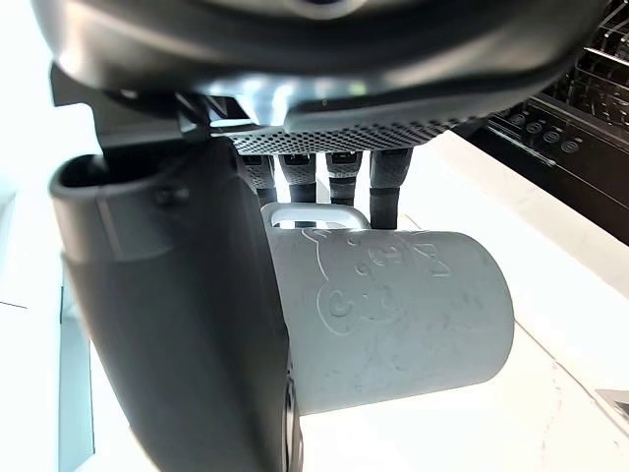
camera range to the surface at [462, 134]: 46.0 centimeters
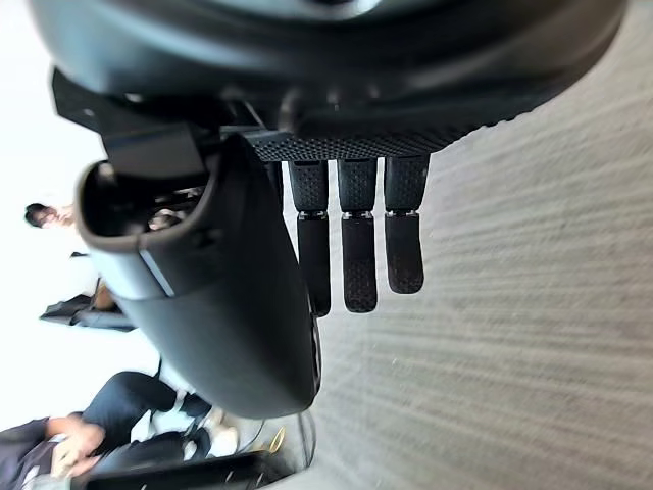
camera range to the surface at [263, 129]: 6.4 centimeters
